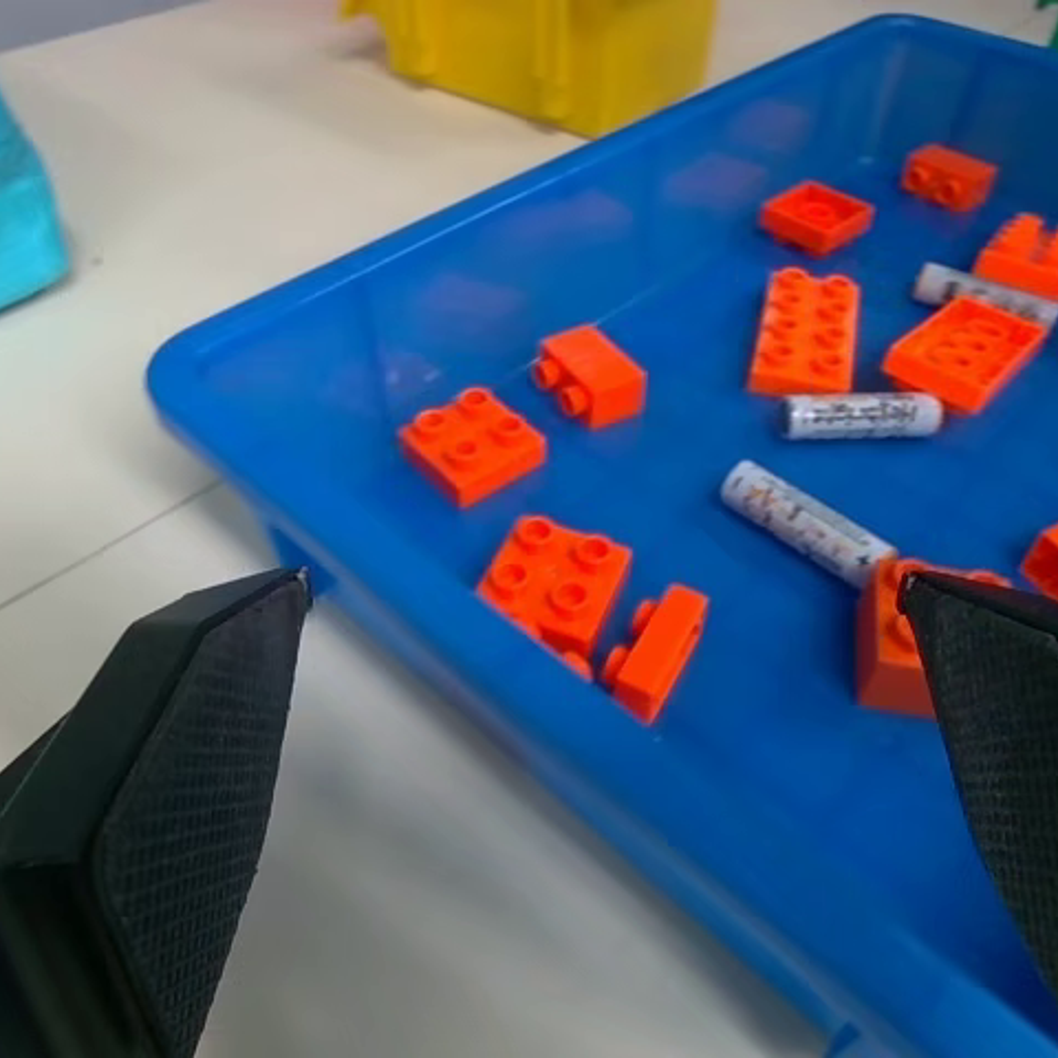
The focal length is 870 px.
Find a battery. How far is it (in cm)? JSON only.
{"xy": [770, 501], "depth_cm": 22.9}
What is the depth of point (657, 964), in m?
0.165
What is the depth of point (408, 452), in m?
0.249
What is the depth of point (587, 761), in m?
0.128
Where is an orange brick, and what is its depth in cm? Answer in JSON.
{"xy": [970, 347], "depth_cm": 27.5}
